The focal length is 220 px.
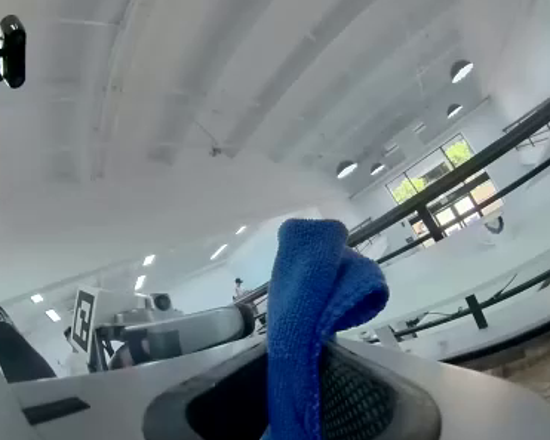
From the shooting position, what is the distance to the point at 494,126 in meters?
4.399

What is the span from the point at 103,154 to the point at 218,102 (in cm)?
187.3

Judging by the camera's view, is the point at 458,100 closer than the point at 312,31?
No

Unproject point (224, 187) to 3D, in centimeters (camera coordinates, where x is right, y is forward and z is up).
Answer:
(-104.8, 463.2, 67.8)

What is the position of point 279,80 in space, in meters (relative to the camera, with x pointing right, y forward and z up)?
(0.040, 3.542, 2.394)

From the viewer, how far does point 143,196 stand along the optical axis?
11.687 ft

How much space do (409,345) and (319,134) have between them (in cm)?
492.5

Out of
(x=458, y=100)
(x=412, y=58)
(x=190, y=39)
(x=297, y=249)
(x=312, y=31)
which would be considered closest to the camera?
(x=297, y=249)

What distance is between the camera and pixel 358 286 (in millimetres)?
94

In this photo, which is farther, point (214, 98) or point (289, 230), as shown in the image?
point (214, 98)

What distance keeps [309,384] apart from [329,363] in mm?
13

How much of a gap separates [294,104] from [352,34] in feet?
5.449

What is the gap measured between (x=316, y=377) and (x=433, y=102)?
7493mm

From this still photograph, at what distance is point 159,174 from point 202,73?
184.5 cm

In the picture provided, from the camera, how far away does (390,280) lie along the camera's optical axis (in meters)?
0.941

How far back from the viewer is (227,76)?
9.764 feet

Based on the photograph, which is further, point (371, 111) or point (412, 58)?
point (371, 111)

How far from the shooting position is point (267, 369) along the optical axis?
88mm

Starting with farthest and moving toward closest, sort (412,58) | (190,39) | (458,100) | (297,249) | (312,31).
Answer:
(458,100) → (412,58) → (312,31) → (190,39) → (297,249)

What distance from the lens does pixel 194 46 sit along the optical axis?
7.573 feet

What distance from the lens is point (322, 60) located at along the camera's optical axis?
11.249 feet

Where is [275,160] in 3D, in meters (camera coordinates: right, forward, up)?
(-0.012, 5.513, 1.476)

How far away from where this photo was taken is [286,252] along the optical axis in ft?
0.342
